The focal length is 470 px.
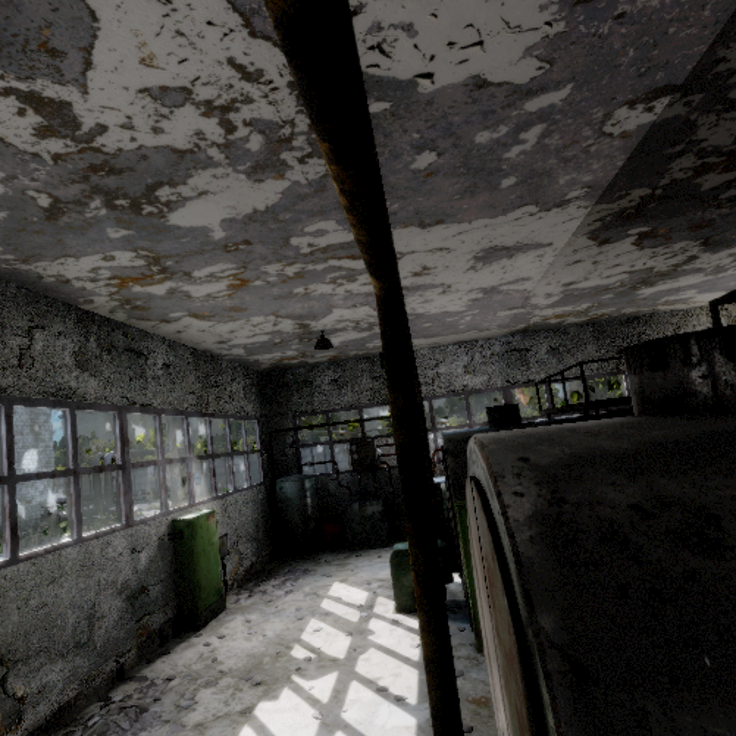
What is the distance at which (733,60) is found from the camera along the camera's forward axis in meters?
4.84

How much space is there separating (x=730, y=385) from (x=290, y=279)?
7182 mm

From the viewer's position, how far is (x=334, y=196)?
6092 millimetres

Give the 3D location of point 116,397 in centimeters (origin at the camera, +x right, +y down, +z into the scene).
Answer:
(-514, 61, 923)

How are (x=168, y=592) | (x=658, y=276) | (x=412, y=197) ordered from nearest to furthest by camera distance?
(x=412, y=197), (x=168, y=592), (x=658, y=276)

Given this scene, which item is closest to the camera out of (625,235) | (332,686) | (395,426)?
(395,426)

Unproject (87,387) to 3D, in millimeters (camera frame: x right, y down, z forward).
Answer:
(-5256, 362, 8421)

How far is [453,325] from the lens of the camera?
14.6 metres

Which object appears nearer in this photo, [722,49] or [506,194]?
[722,49]

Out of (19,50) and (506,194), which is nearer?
(19,50)

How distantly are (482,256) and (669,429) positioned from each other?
691cm

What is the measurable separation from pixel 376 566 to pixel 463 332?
7.94 m

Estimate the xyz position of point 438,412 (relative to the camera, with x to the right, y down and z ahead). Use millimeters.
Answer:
(8076, 5252, 55512)

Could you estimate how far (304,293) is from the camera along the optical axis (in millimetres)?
9658

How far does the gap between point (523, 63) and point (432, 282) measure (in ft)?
19.2

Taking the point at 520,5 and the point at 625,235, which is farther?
the point at 625,235

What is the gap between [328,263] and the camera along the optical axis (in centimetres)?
828

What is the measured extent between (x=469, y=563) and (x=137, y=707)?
5788 mm

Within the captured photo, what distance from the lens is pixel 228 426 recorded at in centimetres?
1450

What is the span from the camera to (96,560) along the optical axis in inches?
311

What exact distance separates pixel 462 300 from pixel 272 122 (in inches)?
317

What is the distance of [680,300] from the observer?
1552cm

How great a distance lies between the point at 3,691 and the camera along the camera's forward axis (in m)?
5.83
